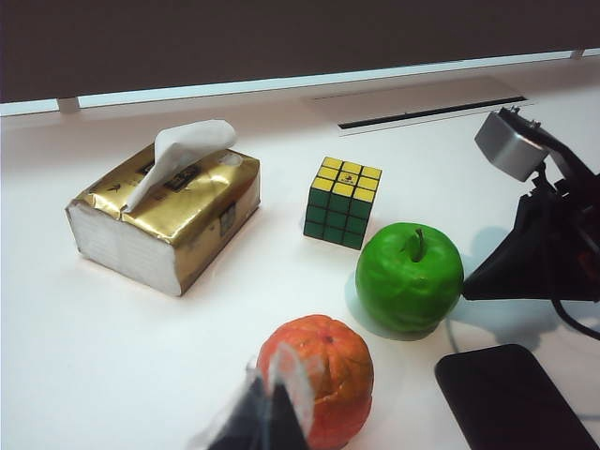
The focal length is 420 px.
Viewed from the camera, which direction does the gold tissue pack move if it trades places with the cube near <344, 187>: left or right?

Right.

If the gold tissue pack were pushed straight away from the cube near <344, 187>, which way would it move from the camera's view, left or right?

Left.

